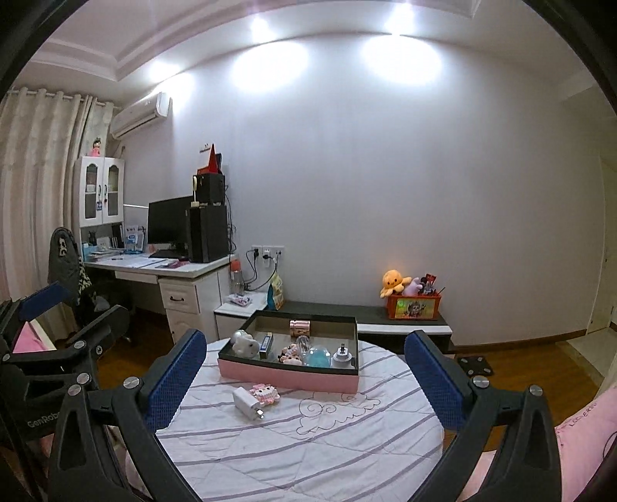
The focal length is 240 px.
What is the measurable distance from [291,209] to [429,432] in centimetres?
143.4

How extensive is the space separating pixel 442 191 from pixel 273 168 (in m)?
1.124

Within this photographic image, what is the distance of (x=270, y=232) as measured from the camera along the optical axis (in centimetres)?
158.6

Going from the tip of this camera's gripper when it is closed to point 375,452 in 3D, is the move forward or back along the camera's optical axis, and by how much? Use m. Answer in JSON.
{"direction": "forward", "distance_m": 0.115}

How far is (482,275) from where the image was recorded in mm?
1318

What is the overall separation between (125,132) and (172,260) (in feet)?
5.329

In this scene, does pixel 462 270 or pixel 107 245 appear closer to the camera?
pixel 462 270

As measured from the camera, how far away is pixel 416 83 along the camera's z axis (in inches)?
45.79

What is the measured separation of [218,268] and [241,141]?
3.011ft

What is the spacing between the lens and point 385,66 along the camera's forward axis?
1.183 metres

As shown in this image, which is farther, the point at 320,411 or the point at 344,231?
the point at 344,231

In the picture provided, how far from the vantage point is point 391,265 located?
1.457 m

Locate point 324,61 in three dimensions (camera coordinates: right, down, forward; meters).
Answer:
(0.149, -1.486, 1.262)

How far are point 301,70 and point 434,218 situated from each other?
140.9 cm

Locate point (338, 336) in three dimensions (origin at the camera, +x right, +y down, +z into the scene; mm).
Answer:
(88, 184, 586)

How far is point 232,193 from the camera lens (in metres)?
1.591

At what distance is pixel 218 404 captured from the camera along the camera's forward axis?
34.1 centimetres

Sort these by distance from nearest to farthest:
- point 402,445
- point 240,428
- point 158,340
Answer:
point 402,445 → point 240,428 → point 158,340

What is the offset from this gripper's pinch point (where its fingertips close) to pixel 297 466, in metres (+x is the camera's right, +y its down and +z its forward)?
(-0.009, 0.231, 0.101)

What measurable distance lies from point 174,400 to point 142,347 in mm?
2032

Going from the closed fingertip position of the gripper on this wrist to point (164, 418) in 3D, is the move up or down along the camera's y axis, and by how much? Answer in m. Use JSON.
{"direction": "down", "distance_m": 0.020}

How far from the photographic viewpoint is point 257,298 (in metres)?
1.577

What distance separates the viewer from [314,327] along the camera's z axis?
60.1 centimetres

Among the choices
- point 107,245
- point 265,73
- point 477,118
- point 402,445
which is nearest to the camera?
point 402,445

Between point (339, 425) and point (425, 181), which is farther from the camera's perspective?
point (425, 181)

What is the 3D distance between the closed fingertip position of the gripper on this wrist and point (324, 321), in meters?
0.485

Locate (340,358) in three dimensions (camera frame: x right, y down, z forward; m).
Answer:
(0.069, 0.177, 0.422)
